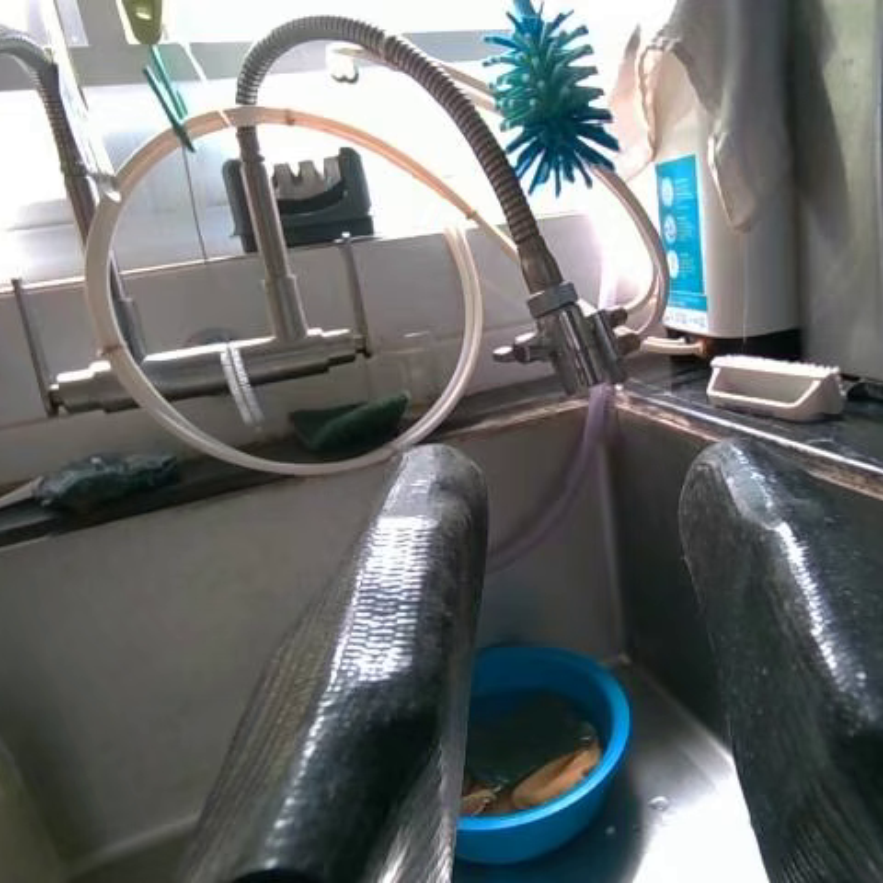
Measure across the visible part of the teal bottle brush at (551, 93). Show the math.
Actual span ~ 4.6 cm
Endpoints: (497, 107), (587, 84)
Apparent span = sqrt((587 - 497)**2 + (107 - 84)**2) = 93 px
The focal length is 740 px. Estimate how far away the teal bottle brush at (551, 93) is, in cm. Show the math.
Distance from the camera = focal length * actual span / apparent span = 740 * 4.6 / 93 = 36.6 cm
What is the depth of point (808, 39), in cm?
41.2
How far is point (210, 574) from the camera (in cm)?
46.2
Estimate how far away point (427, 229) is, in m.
0.532
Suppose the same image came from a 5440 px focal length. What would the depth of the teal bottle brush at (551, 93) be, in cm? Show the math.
Distance from the camera = focal length * actual span / apparent span = 5440 * 4.6 / 93 = 269.1 cm
